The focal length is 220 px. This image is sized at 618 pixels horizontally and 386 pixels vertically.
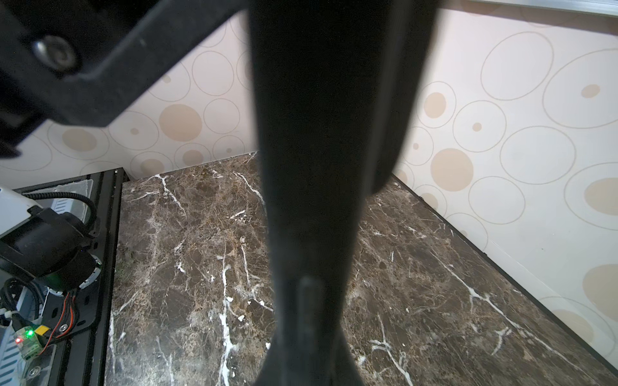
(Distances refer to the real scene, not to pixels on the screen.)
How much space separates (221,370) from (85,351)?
0.204m

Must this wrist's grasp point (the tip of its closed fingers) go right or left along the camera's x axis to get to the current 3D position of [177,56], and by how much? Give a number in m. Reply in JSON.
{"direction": "left", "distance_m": 0.031}

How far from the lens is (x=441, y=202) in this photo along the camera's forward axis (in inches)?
23.44

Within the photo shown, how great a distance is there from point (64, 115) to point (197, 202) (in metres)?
0.522

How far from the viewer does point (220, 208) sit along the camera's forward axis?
529 millimetres

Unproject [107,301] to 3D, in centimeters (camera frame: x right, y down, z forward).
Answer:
(-34.4, 17.7, 36.9)

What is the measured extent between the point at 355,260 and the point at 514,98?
422mm

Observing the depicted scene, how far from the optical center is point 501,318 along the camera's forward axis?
400mm

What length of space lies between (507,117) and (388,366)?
0.481 meters

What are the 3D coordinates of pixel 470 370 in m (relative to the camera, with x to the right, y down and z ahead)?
(0.255, 0.265, 0.341)

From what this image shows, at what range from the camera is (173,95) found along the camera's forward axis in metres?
0.563

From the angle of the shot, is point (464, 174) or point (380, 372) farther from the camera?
point (464, 174)

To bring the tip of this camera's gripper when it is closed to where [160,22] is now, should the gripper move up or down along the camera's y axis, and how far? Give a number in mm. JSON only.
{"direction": "up", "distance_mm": 86}

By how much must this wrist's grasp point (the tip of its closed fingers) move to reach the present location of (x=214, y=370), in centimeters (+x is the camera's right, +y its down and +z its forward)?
(-13.7, 19.6, 22.3)

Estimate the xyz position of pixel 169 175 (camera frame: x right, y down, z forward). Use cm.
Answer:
(-38.5, -4.0, 59.6)

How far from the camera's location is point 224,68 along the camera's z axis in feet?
1.910

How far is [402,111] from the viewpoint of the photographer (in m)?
0.043

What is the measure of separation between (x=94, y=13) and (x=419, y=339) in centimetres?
48.1

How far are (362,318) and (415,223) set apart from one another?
0.273 meters

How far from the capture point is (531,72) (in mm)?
380

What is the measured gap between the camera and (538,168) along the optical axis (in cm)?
40.6

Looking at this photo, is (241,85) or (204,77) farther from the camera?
(241,85)

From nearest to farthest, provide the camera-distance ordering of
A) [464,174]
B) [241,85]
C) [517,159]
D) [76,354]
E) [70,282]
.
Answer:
[76,354], [70,282], [517,159], [464,174], [241,85]

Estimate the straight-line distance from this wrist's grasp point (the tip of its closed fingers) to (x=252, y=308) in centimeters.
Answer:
33.3

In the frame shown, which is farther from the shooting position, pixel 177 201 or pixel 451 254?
pixel 177 201

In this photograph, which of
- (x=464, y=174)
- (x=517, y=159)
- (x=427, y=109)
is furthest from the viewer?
(x=427, y=109)

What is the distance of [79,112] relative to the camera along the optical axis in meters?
0.060
